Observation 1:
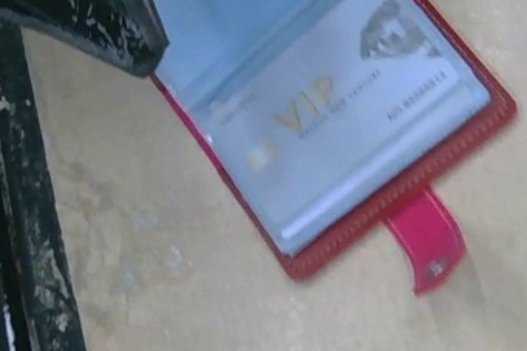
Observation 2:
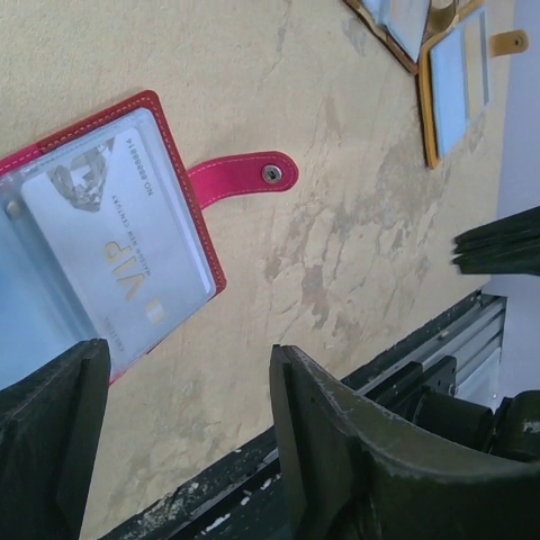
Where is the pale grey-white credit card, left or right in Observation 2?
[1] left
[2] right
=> [1] left
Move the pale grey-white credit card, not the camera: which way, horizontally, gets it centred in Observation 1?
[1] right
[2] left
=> [2] left
